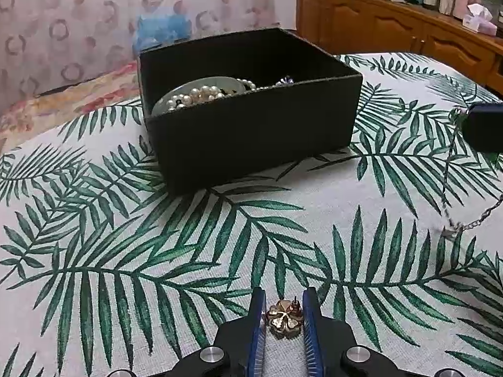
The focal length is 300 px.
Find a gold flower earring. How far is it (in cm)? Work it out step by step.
Location: (284, 320)
Endpoints: (284, 299), (284, 338)
Size in pixels = 338 - 299 = 39 px
Actual size ≈ 1.7 cm
Distance from the camera = focal length * actual size / size in pixels = 300 * 1.7 / 39 = 13.1 cm
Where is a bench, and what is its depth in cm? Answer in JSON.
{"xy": [98, 281], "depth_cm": 13.4}
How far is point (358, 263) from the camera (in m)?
0.148
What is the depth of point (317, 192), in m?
0.178
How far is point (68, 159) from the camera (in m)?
0.200
